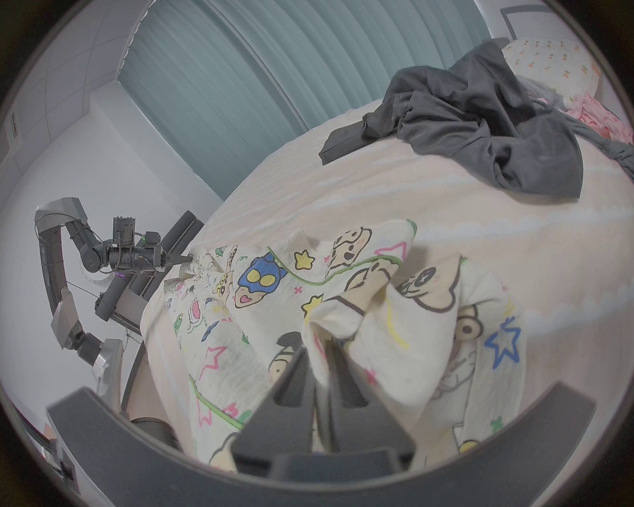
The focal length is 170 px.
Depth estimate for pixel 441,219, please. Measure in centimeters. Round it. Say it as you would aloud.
twelve centimetres
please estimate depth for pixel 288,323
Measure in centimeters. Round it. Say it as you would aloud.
twelve centimetres
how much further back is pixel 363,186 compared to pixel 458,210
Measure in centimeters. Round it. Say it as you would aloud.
nine centimetres
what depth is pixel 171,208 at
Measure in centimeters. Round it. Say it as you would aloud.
one hundred seventy centimetres
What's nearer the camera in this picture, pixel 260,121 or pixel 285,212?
pixel 285,212
